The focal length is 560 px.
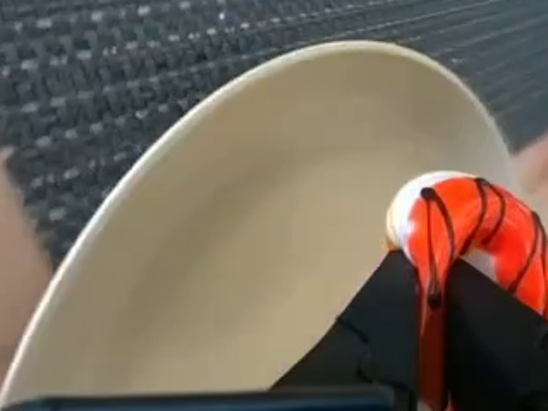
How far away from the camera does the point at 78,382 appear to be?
11.5cm

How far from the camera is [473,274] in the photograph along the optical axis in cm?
9.1

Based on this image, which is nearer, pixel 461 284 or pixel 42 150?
pixel 461 284

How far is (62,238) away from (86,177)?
0.044ft

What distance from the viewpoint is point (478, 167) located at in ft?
0.643

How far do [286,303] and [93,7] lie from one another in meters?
0.088

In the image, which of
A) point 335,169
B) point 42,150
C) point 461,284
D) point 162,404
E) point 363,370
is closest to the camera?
point 162,404

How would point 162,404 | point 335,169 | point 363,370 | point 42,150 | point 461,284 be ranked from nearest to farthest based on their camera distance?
point 162,404 < point 363,370 < point 461,284 < point 42,150 < point 335,169

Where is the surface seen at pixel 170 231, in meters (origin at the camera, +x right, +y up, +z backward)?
(-0.021, -0.005, -0.126)

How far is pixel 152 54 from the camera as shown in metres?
0.135

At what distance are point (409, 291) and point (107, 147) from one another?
77 mm

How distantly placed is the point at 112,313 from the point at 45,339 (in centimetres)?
1.8

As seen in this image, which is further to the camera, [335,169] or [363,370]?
[335,169]

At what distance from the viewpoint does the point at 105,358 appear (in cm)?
12.1

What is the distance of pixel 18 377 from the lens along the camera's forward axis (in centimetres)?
9.8

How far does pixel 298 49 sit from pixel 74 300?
0.093 meters

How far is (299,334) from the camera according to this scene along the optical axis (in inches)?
6.50

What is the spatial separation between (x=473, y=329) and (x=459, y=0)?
0.589 feet

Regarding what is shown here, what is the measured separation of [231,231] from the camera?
0.144 m

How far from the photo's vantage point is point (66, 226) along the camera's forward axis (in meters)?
0.126

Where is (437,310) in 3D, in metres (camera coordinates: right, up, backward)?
(0.027, -0.017, -0.088)

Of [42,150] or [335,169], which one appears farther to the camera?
[335,169]

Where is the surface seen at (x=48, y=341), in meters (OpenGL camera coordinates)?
(-0.037, -0.023, -0.103)
